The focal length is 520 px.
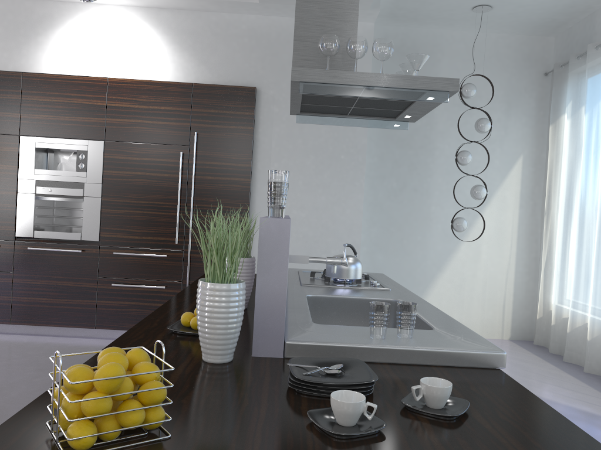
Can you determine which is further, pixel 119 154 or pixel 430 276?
pixel 430 276

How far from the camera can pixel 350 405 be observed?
3.67 ft

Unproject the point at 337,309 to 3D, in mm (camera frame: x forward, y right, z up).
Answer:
(2679, 189, -437)

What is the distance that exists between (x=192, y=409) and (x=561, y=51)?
19.8 ft

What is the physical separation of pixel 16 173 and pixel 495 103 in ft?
16.7

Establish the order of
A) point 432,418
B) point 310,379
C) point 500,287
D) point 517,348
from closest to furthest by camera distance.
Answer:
point 432,418 → point 310,379 → point 517,348 → point 500,287

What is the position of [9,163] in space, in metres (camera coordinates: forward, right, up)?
(4.92, -2.75, 0.58)

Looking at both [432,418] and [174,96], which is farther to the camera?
[174,96]

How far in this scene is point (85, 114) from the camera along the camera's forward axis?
4.92 m

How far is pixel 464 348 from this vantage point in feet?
5.60

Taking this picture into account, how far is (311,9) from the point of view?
10.0 ft

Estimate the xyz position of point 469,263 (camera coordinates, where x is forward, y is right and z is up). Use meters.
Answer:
(5.99, 1.94, -0.44)

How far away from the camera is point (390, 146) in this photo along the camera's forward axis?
5929mm

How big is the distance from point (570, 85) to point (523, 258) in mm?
1945

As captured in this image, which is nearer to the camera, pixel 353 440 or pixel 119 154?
pixel 353 440

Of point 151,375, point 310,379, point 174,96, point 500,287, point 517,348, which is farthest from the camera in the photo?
point 500,287

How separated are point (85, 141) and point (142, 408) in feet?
14.6

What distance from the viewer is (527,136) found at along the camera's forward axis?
19.6ft

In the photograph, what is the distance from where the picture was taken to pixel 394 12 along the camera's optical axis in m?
5.50

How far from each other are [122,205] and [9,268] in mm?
1223

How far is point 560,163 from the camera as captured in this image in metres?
5.56

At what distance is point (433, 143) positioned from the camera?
5941mm

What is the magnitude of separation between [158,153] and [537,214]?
13.9 feet
